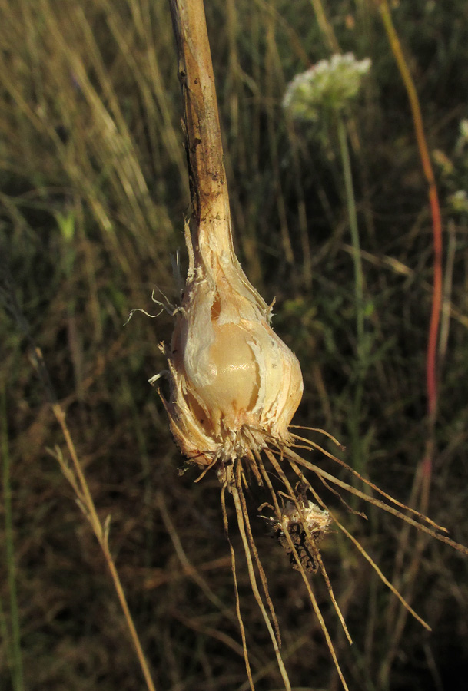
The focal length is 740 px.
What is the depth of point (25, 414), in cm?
52.0
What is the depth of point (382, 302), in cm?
49.1
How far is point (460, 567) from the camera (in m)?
0.457
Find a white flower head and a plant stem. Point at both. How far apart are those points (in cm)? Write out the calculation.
White flower head: pixel (325, 87), depth ~ 40.8 cm
Plant stem: pixel (358, 290), depth ~ 42.2 cm
Difference in the image plane ~ 11.4 cm
Depth difference = 42.2 - 40.8 = 1.4 cm
Distance = sqrt(difference in the image plane**2 + depth difference**2) = sqrt(11.4**2 + 1.4**2) = 11.5 cm
